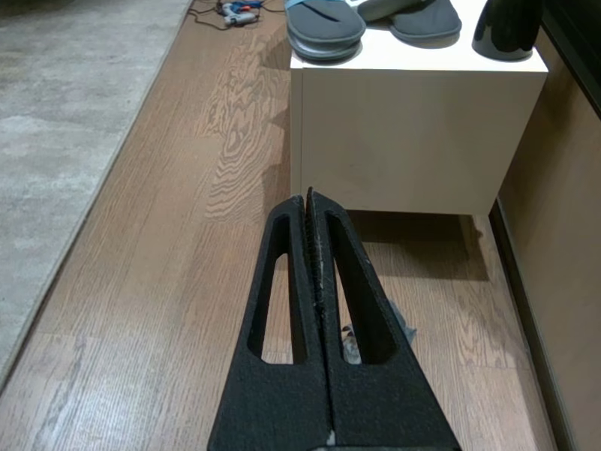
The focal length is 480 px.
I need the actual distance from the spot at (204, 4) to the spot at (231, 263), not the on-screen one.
130.6 cm
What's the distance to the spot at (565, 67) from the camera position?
80.5 cm
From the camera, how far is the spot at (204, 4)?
187.2 cm
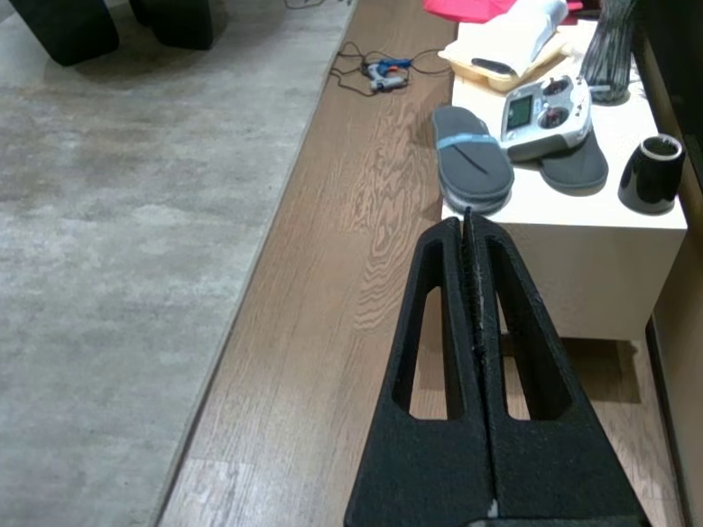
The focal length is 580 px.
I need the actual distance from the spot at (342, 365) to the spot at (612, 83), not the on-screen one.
77.9 cm
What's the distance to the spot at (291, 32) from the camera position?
225.6 cm
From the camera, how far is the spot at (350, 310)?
132.6 cm
